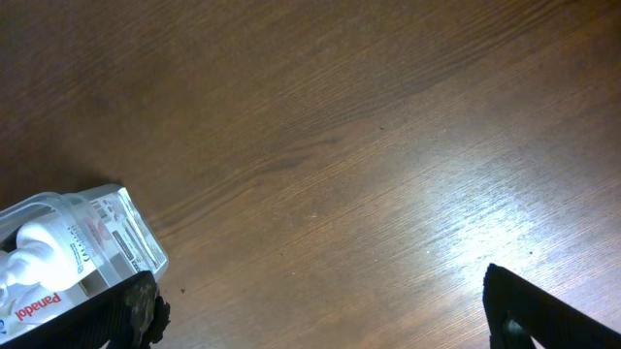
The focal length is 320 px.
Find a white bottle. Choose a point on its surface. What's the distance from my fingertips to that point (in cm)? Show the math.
Where the fingertips would meet: at (307, 289), depth ≈ 9.5 cm
White bottle: at (50, 261), depth ≈ 24.4 cm
Ahead = object depth − fingertip depth = 24.4 − 9.5 = 14.9 cm
Right of the fingertips ≈ -20.1 cm
Down from the fingertips ≈ 3.4 cm
Distance = √(ahead² + right² + down²) = √(14.9² + (-20.1)² + 3.4²) = 25.3 cm
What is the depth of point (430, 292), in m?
0.362
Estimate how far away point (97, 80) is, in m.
0.318
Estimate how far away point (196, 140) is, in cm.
33.0
